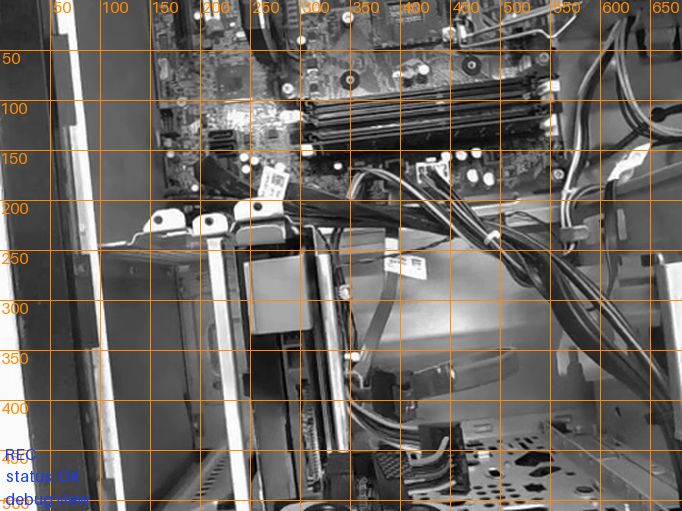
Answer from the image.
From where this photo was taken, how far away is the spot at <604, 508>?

about 22.4 centimeters

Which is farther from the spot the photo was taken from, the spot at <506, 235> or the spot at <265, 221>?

the spot at <506, 235>

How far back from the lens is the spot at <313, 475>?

about 19.2 centimeters

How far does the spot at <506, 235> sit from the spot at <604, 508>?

about 13.1 centimeters

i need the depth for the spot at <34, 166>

about 17.7 centimeters

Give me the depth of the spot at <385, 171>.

about 29.4 centimeters

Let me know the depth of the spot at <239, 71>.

about 33.7 centimeters

